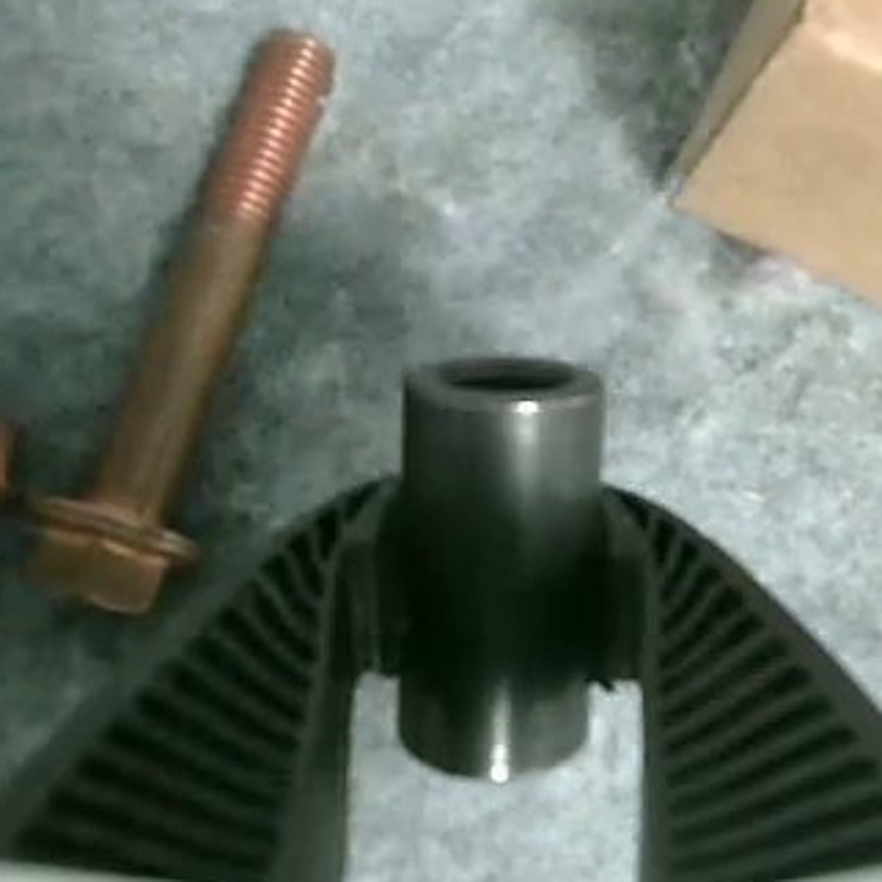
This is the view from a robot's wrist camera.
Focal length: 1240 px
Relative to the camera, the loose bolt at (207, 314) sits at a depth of 6 inches.
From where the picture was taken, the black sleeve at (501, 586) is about 4 inches away.
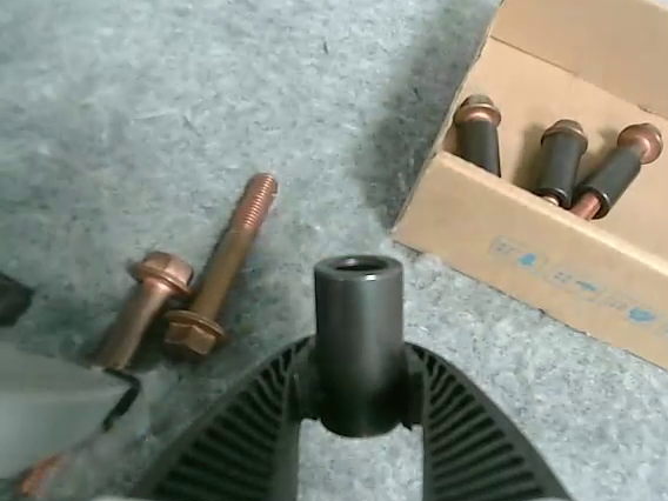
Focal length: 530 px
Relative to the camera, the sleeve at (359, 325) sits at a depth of 4 inches.
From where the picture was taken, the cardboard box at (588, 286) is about 7 inches away.
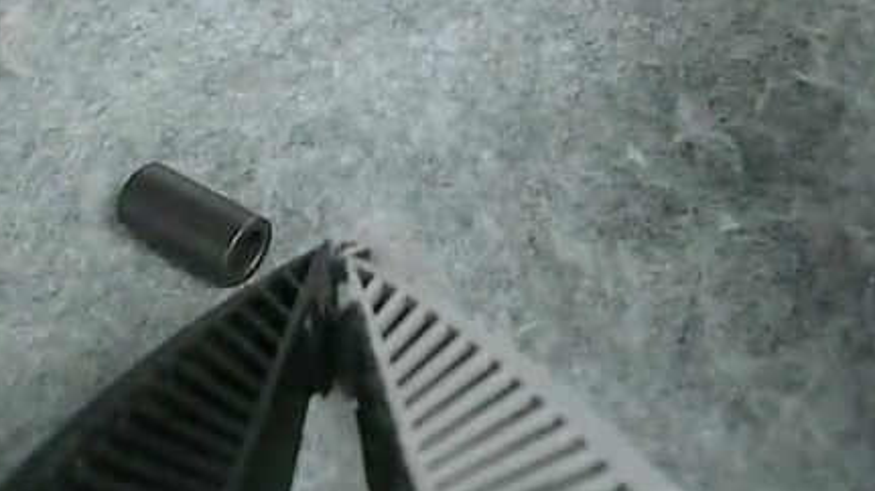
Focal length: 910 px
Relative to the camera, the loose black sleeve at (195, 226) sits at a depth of 8 inches.
